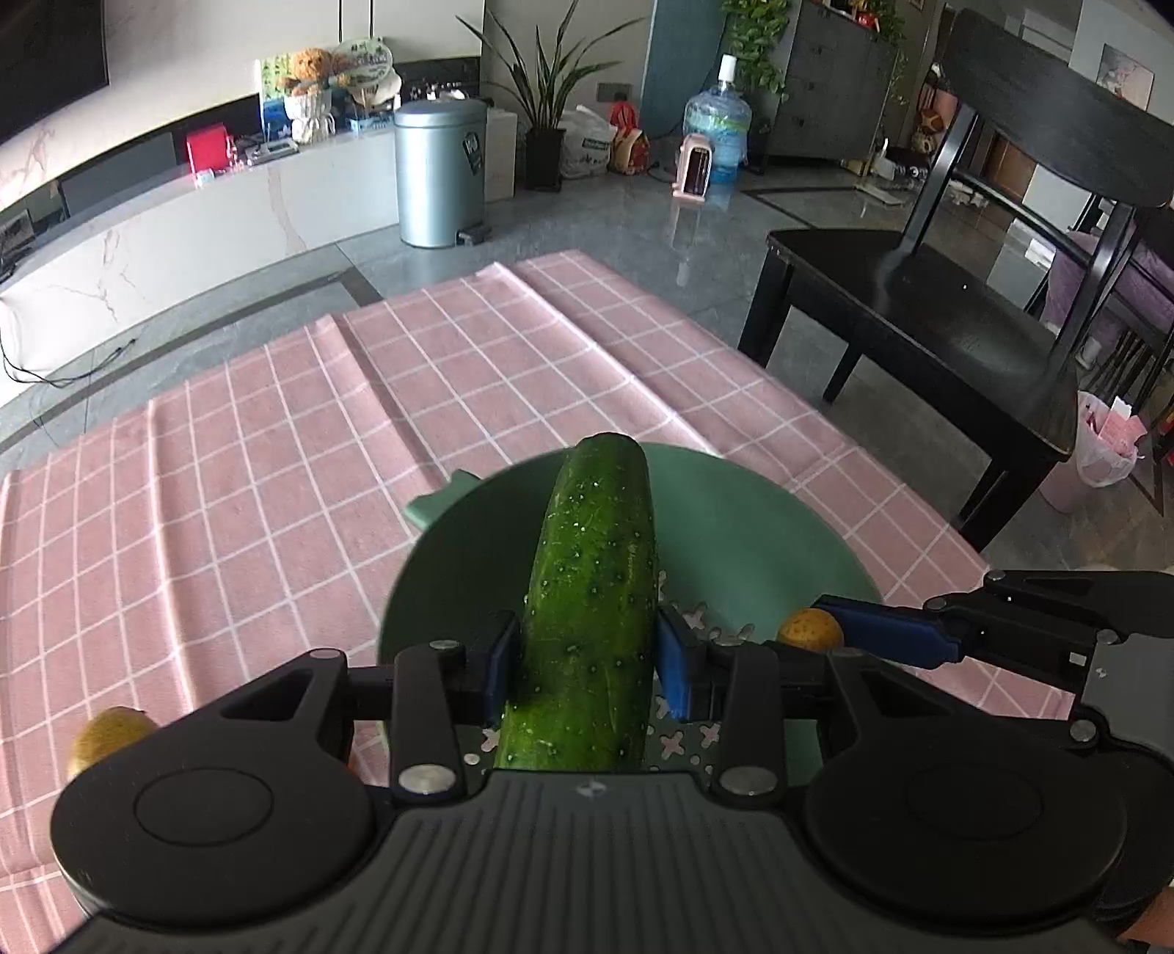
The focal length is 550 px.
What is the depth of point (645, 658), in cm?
12.6
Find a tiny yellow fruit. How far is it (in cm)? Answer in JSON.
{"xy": [813, 630], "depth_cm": 16.3}
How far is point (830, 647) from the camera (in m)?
0.16
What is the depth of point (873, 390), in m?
1.15
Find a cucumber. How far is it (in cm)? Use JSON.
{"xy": [577, 710], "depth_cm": 11.1}
